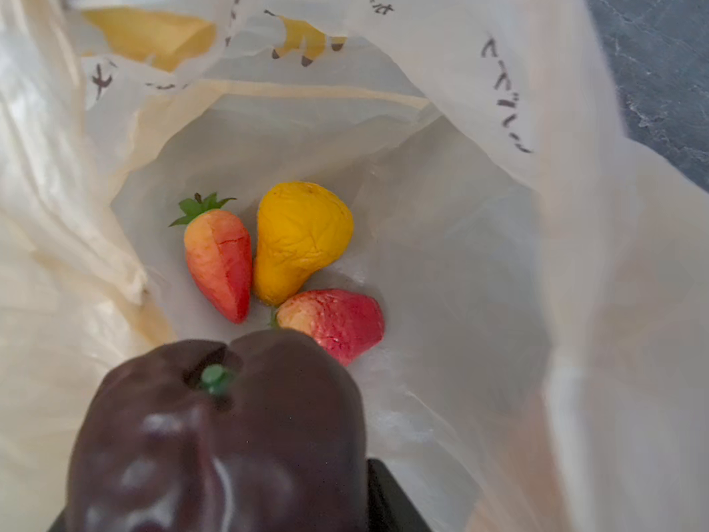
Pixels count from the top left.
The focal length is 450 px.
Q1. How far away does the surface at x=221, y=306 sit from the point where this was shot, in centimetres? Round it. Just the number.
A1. 29

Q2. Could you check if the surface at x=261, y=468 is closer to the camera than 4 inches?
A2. Yes.

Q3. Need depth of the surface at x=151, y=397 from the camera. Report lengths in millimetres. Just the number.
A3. 67

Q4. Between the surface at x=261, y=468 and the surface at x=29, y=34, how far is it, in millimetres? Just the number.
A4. 73

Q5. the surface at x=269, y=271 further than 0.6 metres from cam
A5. No.

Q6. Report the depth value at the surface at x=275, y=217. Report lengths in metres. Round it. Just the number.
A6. 0.28

